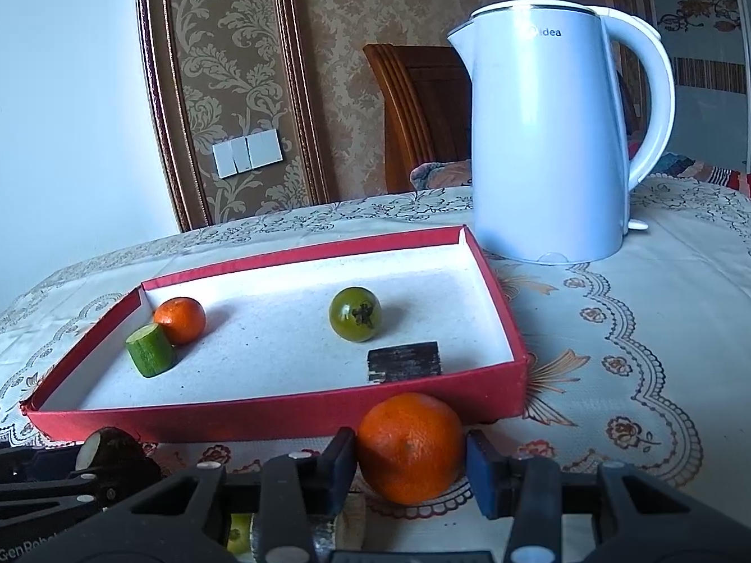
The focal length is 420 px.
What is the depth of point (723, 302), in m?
0.253
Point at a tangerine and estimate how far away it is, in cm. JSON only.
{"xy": [411, 445], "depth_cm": 13.0}
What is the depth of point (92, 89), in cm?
64.9
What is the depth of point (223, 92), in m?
0.830
